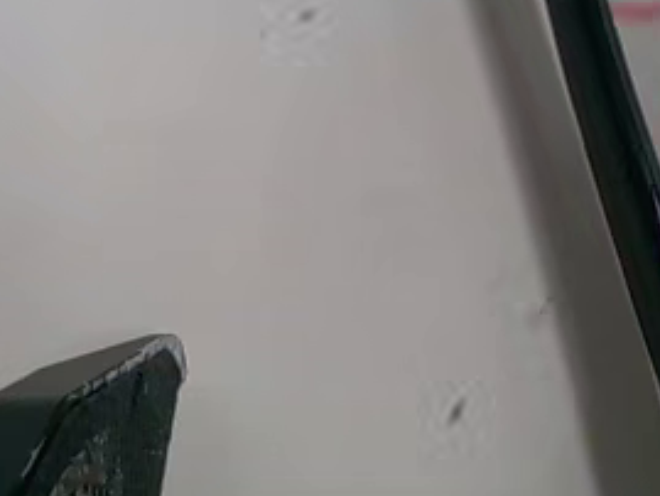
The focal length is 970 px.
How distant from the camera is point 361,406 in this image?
4.21 inches

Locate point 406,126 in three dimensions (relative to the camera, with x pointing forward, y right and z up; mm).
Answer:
(123, 10, 15)

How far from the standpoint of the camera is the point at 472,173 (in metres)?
0.120

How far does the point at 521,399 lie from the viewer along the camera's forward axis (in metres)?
0.107

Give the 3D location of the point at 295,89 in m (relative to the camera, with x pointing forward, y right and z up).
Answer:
(0.127, -0.005, 0.021)

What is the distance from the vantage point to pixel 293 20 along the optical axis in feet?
0.433

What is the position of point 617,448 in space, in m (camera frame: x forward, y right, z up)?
(0.103, 0.032, -0.022)

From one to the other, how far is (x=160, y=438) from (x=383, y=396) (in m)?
0.025

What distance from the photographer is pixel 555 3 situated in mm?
118

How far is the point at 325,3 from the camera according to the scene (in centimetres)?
13.3

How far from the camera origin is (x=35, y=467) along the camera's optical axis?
0.069 meters

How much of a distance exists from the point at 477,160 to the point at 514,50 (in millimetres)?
17

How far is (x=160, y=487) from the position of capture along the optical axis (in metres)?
0.101

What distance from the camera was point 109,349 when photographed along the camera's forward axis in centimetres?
10.0
